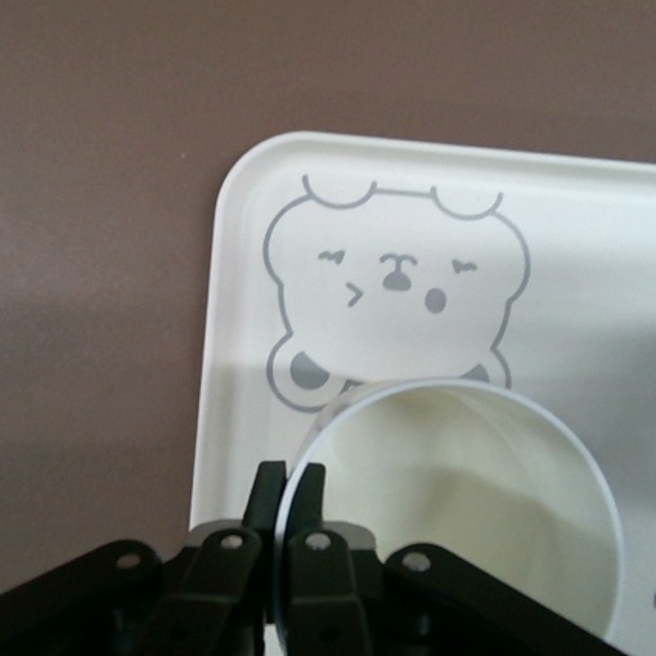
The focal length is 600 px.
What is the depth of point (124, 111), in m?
0.230
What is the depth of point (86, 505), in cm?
22.3
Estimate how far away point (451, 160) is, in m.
0.230
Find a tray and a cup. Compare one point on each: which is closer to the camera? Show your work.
Tray: at (630, 295), depth ≈ 23.3 cm
Cup: at (460, 465), depth ≈ 19.3 cm
Depths: 19.3 < 23.3
Closer to the camera: cup
